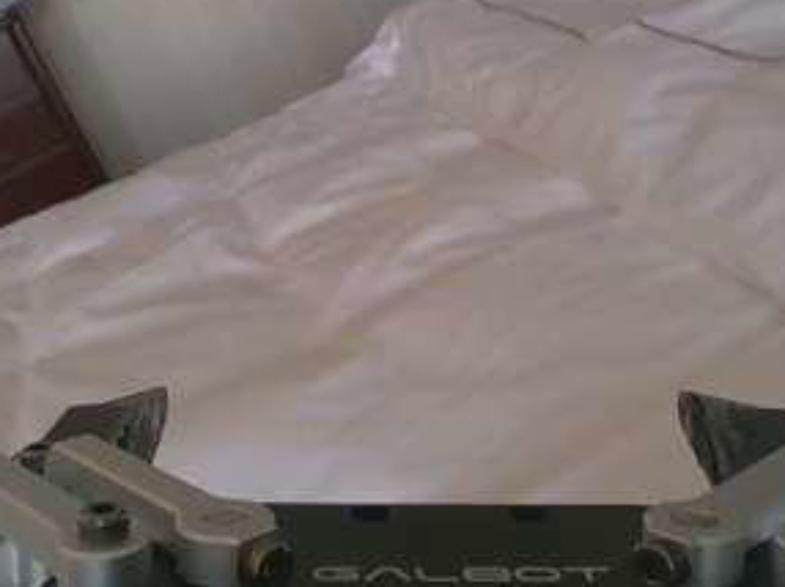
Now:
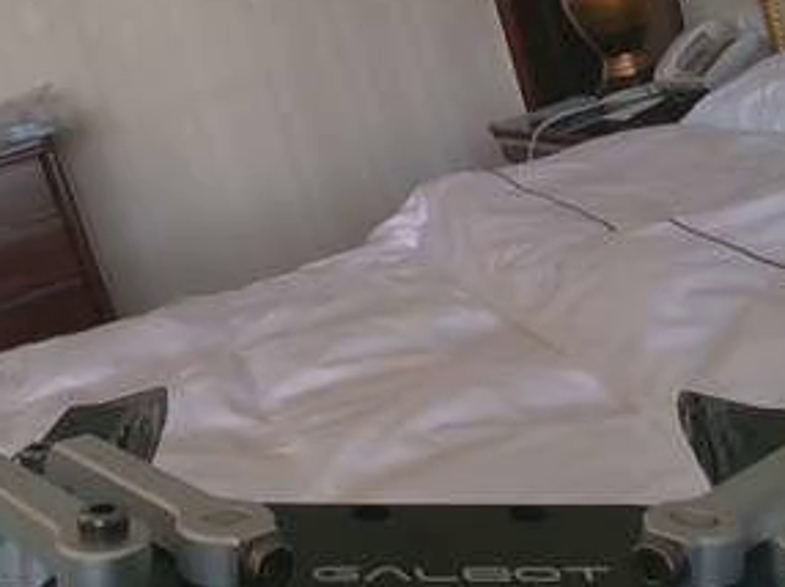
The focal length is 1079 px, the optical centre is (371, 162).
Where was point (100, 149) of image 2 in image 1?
[65, 14]
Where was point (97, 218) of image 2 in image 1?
[73, 83]
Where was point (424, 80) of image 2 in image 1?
out of view
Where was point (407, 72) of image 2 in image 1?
out of view
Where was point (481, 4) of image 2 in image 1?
out of view
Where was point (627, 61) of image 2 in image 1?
out of view
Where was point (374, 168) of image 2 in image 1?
out of view
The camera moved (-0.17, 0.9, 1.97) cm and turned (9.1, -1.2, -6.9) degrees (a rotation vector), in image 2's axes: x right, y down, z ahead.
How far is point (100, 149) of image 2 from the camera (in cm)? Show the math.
Match in image 1: (65, 14)
Lens distortion: small
Without the rotation = (65, 14) rotated by (-9.1, 1.2, 6.9) degrees = (102, 153)
Parallax in y = 153 − 149 = 4 px, too small to triangulate
Depth by eye ≈ 357.7 cm
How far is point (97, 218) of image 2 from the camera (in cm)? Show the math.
Match in image 1: (73, 83)
Lens distortion: small
Without the rotation = (73, 83) rotated by (-9.1, 1.2, 6.9) degrees = (99, 221)
Parallax in y = 221 − 218 = 3 px, too small to triangulate
Depth by eye ≈ 358.8 cm
